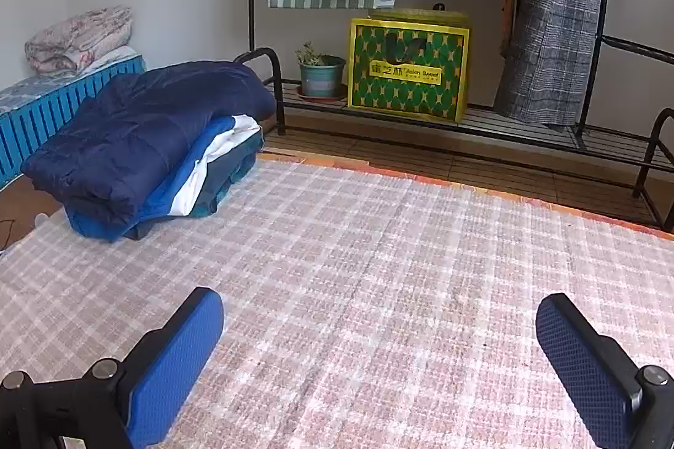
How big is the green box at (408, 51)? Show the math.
Real span ≈ 31.7 cm
Opposite edges: (405, 116), (411, 9)
Span in pixels = √((411 − 405)² + (116 − 9)²) = 107 px
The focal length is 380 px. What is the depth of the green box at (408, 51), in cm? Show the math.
Distance = focal length × real span ÷ span in pixels = 380 × 31.7 ÷ 107 = 112.6 cm
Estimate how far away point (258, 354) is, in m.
0.323
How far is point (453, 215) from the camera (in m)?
0.514
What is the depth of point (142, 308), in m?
0.355
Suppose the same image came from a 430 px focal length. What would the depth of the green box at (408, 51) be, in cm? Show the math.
Distance = focal length × real span ÷ span in pixels = 430 × 31.7 ÷ 107 = 127.4 cm
